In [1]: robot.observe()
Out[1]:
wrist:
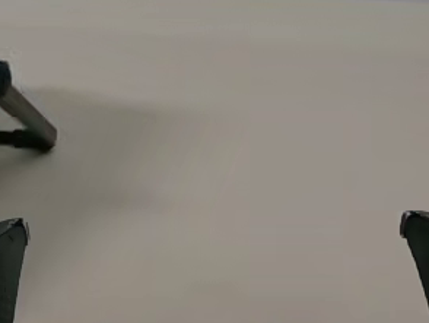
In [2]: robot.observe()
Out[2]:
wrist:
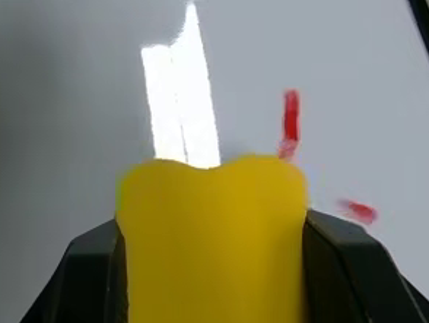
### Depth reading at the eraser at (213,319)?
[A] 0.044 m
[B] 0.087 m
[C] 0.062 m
B

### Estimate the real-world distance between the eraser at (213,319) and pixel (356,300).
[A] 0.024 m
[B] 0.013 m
A

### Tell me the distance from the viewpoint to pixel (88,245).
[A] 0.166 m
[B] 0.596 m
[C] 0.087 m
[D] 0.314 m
C

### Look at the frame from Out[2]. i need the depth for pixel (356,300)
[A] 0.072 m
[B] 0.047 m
A

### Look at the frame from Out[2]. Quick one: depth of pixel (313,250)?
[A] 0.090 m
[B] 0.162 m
A

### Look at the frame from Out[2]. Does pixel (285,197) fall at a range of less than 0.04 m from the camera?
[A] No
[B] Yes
A

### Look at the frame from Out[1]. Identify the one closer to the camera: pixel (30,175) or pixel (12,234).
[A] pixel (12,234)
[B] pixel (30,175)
A

